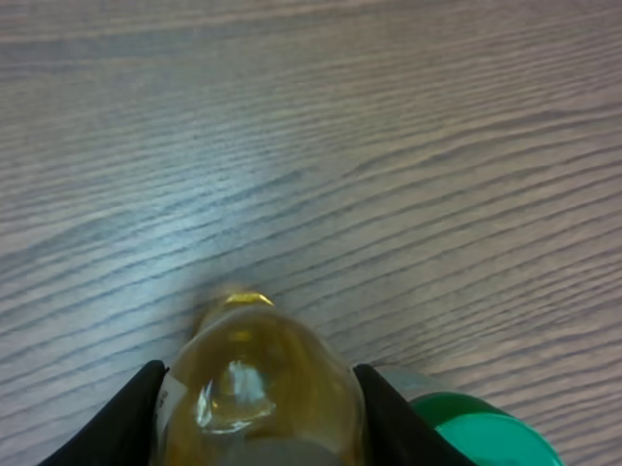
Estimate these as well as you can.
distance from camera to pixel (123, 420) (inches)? approximately 2.5 in
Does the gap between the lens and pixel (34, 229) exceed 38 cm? no
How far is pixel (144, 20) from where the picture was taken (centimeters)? approximately 21.7 cm
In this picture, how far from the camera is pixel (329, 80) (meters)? approximately 0.237 m
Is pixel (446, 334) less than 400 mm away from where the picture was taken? yes
